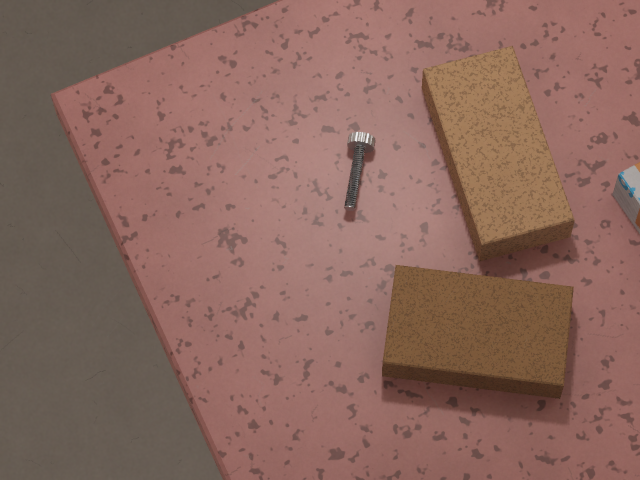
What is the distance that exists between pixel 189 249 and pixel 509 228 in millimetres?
165

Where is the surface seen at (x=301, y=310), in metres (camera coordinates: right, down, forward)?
(-0.009, 0.036, 1.061)

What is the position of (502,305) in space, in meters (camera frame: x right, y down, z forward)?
(0.091, 0.033, 1.037)

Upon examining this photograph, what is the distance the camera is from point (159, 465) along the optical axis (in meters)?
1.831

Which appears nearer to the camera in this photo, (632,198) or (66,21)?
(632,198)

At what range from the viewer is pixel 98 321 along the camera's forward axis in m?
1.883

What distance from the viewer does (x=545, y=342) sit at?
103.0 cm

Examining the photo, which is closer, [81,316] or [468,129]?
[468,129]

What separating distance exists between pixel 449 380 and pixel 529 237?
0.085 meters

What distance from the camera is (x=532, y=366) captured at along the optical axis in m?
1.025

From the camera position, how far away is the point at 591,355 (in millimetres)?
1050

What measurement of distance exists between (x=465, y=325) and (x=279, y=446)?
4.33 inches

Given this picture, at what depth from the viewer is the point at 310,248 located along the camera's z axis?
1.074 meters

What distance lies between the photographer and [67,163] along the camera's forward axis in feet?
6.373

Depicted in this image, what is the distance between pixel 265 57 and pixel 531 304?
20.3cm

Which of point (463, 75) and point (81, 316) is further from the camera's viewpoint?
point (81, 316)

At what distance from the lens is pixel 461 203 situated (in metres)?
1.077

